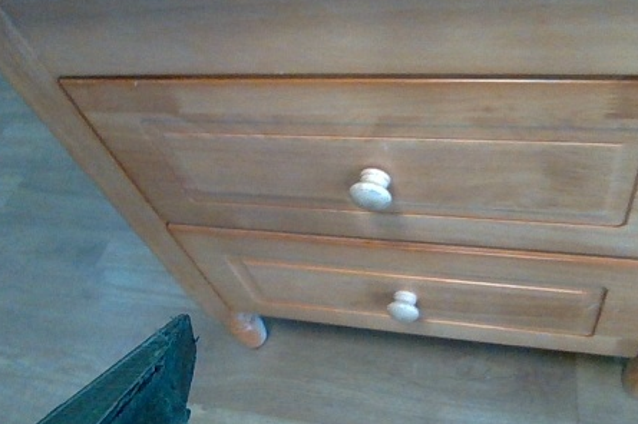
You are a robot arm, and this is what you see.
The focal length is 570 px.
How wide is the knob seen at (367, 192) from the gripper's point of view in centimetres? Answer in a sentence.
The knob seen at (367, 192) is roughly 2.2 centimeters across.

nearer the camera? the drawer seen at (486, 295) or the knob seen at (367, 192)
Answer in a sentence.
In the comparison between the drawer seen at (486, 295) and the knob seen at (367, 192), the closer to the camera is the knob.

